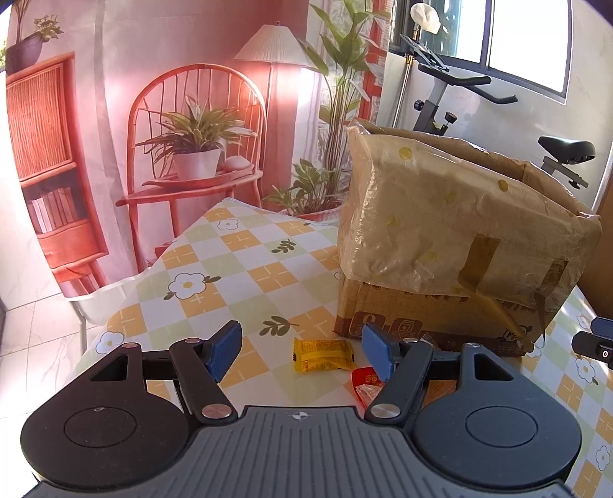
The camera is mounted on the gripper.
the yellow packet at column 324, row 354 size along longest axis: 6.9 centimeters
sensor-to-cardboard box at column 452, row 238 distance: 22.0 centimeters
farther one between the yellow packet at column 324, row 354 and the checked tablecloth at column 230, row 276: the checked tablecloth
